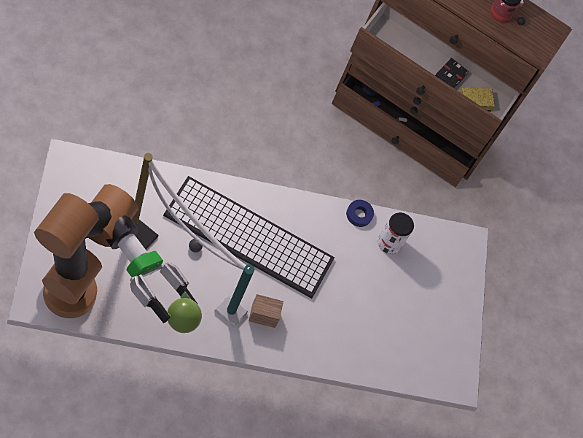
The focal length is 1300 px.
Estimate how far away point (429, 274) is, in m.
3.393
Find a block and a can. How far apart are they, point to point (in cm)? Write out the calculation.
Block: at (266, 311), depth ≈ 319.1 cm
Can: at (396, 233), depth ≈ 328.9 cm
Offset in the image plane ≈ 37.8 cm
Depth offset = 328.9 − 319.1 = 9.8 cm
Straight-line distance = √(offset in the image plane² + depth offset²) = √(37.8² + 9.8²) = 39.0 cm
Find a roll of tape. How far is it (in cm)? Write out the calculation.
Position in the image: (357, 219)
Edges: (348, 207), (372, 219)
Size in pixels = √((372 − 348)² + (219 − 207)²) = 27 px
Physical size ≈ 6.9 cm
Depth = focal length × physical size ÷ size in pixels = 1300 × 6.9 ÷ 27 = 332.2 cm
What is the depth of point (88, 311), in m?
3.160
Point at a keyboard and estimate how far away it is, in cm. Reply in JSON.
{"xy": [253, 237], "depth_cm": 331.8}
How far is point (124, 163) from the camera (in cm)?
335.5
